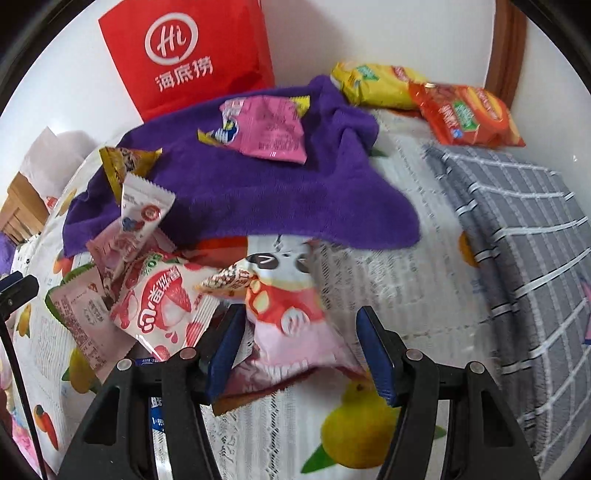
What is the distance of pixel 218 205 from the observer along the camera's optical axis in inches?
5.65

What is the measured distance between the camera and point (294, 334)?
81 mm

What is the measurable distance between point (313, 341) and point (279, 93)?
0.960 ft

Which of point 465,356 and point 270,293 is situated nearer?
point 270,293

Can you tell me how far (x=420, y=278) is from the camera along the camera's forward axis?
0.138 metres

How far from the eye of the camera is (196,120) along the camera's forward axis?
26.1 centimetres

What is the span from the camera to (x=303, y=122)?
225 mm

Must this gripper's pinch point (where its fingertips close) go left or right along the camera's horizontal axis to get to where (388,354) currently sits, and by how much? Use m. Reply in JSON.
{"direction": "right", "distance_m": 0.032}

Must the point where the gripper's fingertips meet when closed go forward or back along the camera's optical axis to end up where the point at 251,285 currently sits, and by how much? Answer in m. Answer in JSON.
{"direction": "back", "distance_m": 0.040}

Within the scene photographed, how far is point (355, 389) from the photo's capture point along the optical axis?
107 mm

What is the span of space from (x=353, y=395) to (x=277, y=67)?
0.467 meters

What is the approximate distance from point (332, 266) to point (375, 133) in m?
0.124

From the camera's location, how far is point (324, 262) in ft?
0.487

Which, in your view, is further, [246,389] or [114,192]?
[114,192]

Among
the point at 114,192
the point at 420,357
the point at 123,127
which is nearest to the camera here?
the point at 420,357

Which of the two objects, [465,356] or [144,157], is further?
[144,157]

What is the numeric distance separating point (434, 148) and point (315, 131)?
0.125 m

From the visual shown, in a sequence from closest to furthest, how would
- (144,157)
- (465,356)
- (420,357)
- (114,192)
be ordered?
(420,357)
(465,356)
(114,192)
(144,157)

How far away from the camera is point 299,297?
85 millimetres

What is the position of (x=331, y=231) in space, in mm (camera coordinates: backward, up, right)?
(-147, 13, 21)

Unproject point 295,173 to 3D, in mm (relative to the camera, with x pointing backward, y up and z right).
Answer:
(-192, 69, -4)

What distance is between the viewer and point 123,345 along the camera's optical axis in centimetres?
11.1

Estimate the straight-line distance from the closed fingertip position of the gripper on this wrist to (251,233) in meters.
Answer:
0.067

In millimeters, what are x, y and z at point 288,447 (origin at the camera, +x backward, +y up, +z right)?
(-91, -108, -7)

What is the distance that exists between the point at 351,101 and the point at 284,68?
0.567ft

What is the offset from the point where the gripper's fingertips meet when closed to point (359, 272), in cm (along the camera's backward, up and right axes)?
(-1.5, 2.3, 3.7)

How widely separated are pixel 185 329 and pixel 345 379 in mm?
91
